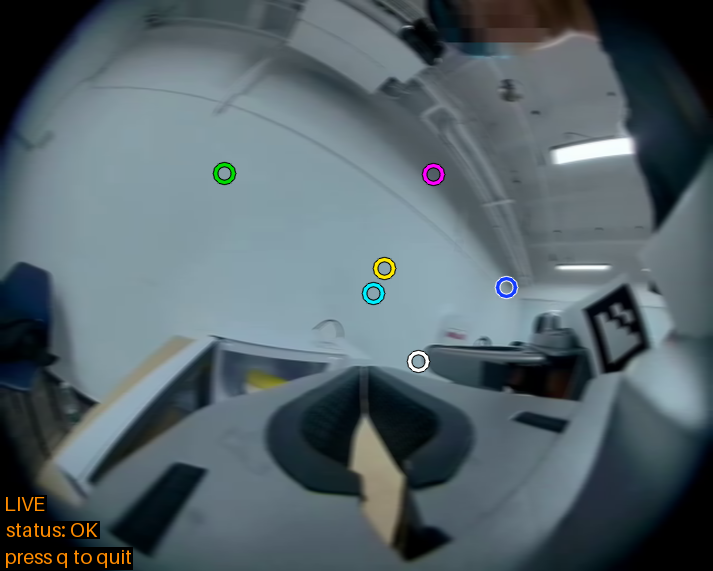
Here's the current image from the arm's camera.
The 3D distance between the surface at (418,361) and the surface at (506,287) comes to 2.80 meters.
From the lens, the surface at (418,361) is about 1.43 meters away.
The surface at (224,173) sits 0.64 meters from the camera.
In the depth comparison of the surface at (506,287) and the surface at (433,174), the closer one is the surface at (433,174).
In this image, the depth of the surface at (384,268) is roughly 1.21 meters.
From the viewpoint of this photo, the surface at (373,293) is 1.16 meters away.
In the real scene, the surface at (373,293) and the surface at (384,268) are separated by 0.21 meters, point to point.
